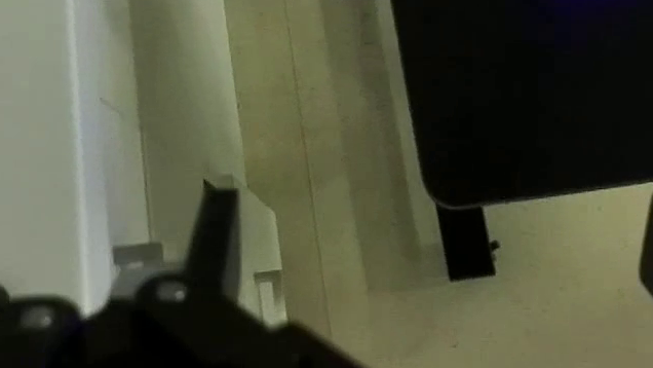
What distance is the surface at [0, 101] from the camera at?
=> About 43.5 centimeters.
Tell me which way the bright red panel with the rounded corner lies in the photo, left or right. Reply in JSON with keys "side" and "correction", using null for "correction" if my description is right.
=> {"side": "right", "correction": "The panel with the rounded corner is black, not bright red."}
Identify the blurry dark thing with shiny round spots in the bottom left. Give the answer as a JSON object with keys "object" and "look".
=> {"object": "probably part of the gripper", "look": "dark, blurry and close to the camera, with shiny round spots that look like screw heads"}
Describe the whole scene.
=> The camera looks over a pale, yellowish surface that seems to be a floor, with a thin line running along it. A large dark panel with a rounded corner fills the upper right, and pale, whitish structures run down the left side. Blurry dark parts, probably belonging to the gripper, show along the bottom edge.
